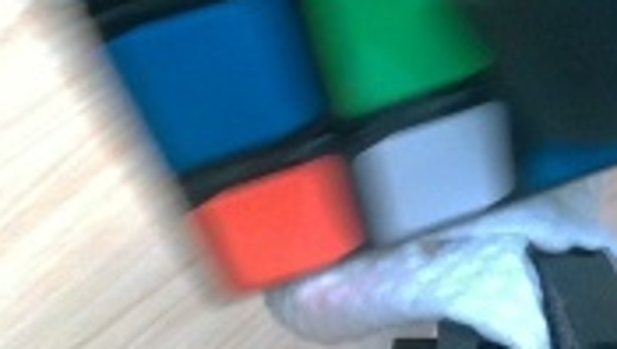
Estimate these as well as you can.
farther one between the spot at (107, 149) and the spot at (446, 160) ... the spot at (107, 149)
farther one between the spot at (601, 54) and the spot at (128, 195) ... the spot at (128, 195)
estimated depth of the spot at (414, 347) ... 8.9 cm
the white wipe at (456, 287) depth estimate ... 8.6 cm
the spot at (604, 93) distance from lens ... 7.1 cm
the spot at (174, 121) distance from lens ... 7.4 cm
spatial distance the spot at (107, 149) to the white wipe at (456, 287) ... 17.5 cm
